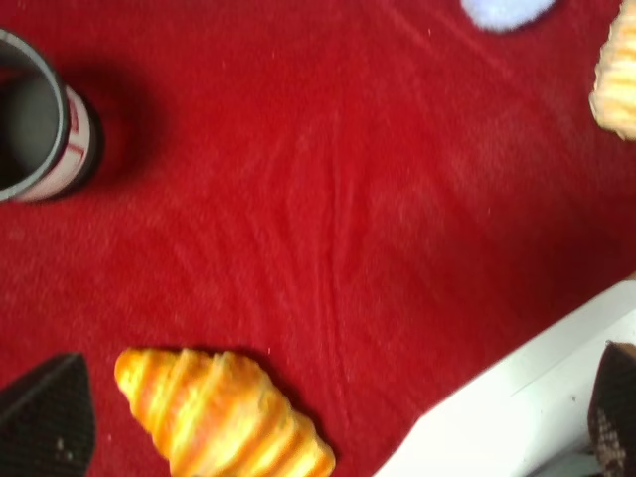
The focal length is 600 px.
Input: Work out how far the point at <323, 417> is from the croissant near <225, 411>. Use a full sentence.
Output: From the point at <323, 417> to the croissant near <225, 411> it is 86 millimeters.
Input: The croissant near <225, 411> — depth? Use a full sentence.
Output: The picture puts the croissant near <225, 411> at a depth of 375 millimeters.
Input: What's the z-distance of the point at <323, 417> from the camera? Use a full sentence.
Output: The point at <323, 417> sits 432 millimeters from the camera.
Input: How far apart, point to point, are the point at <368, 241> and the point at <158, 59>? Use a full sentence.
Output: The actual distance between the point at <368, 241> and the point at <158, 59> is close to 191 millimeters.
